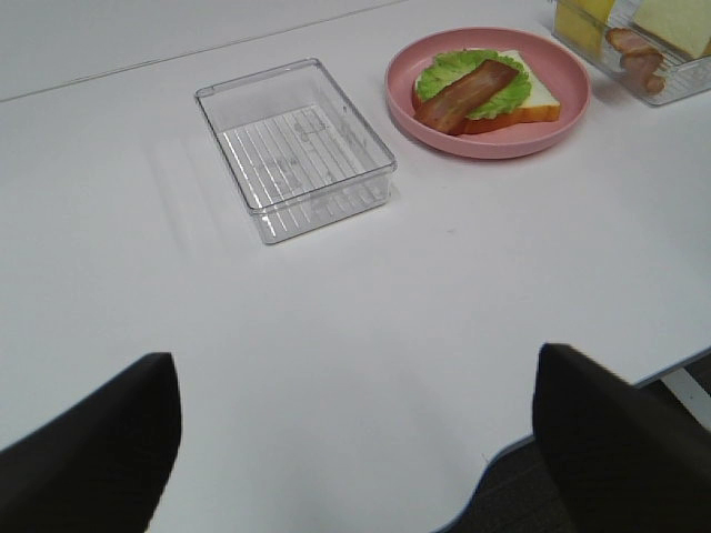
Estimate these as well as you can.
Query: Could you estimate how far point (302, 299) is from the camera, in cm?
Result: Approximately 43.1 cm
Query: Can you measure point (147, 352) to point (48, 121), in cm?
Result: Approximately 33.6 cm
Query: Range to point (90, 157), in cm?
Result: Approximately 55.6 cm
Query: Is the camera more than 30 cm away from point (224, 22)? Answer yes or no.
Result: Yes
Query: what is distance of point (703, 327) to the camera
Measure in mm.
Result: Approximately 402 mm
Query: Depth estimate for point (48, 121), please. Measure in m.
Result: Approximately 0.596 m
